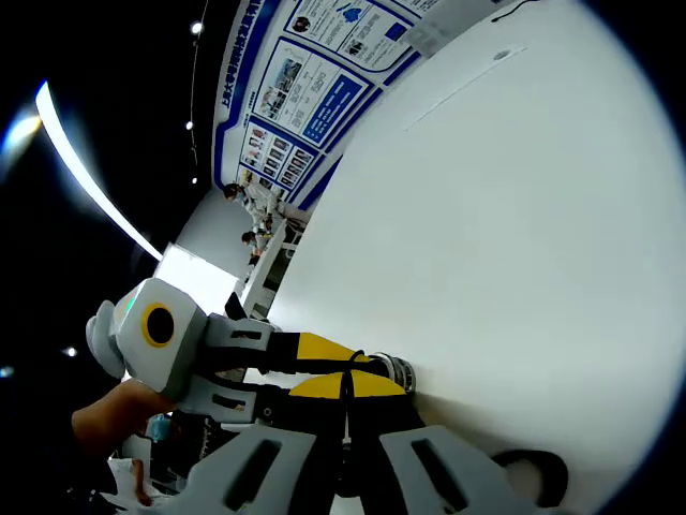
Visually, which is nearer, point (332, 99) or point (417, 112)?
point (417, 112)

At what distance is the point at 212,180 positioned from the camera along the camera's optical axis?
3651 millimetres

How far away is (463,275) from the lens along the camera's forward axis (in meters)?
0.130

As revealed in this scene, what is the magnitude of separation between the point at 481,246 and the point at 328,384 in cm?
11.9

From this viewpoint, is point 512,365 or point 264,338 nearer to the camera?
point 512,365

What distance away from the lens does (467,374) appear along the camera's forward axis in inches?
3.73

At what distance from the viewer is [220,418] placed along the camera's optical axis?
3.91 inches

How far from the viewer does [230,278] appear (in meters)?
3.639

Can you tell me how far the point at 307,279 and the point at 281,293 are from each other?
0.587 ft

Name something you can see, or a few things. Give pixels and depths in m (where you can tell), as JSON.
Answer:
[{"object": "loose black ring", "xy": [525, 467]}, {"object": "small metal wheel", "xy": [396, 371], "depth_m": 0.118}]

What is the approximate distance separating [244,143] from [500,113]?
3.369 metres

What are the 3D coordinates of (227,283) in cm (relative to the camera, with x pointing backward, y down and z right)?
(-359.7, 32.3, -211.0)

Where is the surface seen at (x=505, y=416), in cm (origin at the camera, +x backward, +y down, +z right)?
(-6.5, 6.7, 7.0)

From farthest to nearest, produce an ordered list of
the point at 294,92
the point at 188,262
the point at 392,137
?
the point at 188,262
the point at 294,92
the point at 392,137

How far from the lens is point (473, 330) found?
106mm

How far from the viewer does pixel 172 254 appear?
10.486ft

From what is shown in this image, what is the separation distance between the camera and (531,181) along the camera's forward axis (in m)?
0.104

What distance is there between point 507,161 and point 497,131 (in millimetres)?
49
